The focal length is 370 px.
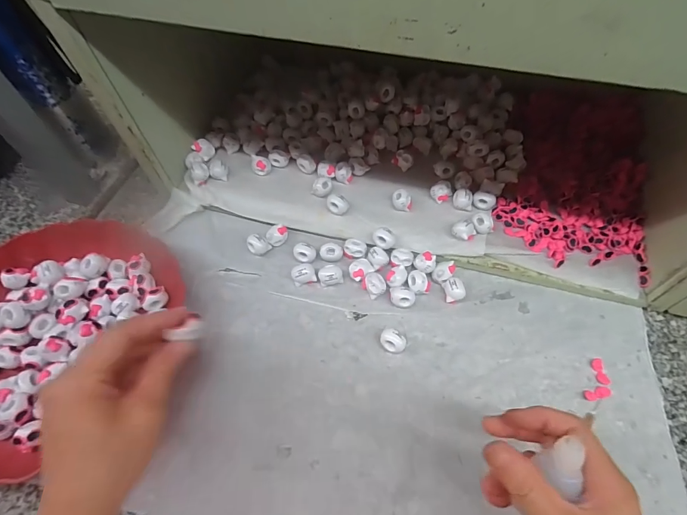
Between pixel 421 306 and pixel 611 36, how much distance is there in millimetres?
265

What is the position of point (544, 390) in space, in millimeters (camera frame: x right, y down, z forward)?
(190, 125, 342)

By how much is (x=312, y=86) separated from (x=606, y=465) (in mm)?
539

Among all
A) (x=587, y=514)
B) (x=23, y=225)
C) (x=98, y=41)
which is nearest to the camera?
(x=587, y=514)

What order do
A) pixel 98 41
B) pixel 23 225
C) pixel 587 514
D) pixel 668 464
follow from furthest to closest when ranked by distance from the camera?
pixel 23 225, pixel 98 41, pixel 668 464, pixel 587 514

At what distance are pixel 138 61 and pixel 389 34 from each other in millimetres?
338

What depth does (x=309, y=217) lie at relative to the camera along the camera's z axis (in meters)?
0.443

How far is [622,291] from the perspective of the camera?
14.88 inches

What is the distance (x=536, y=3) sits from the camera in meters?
0.199

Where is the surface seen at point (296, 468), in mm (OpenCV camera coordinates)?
(-40, 182, 317)

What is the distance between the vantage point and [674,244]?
0.351m

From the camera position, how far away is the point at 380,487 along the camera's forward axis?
0.305 metres

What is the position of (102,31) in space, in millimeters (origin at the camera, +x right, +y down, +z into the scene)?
(-248, -232, 395)

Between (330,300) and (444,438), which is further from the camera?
(330,300)

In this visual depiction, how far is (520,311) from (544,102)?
0.306 meters

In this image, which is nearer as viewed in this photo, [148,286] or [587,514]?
[587,514]

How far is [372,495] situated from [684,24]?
1.212ft

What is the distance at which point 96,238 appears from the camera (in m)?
0.434

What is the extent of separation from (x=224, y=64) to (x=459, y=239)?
1.300 ft

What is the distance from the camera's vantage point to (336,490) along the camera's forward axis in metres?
0.308

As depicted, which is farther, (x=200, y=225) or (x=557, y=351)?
(x=200, y=225)

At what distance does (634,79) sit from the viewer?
0.210 metres

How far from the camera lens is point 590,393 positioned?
1.101 ft
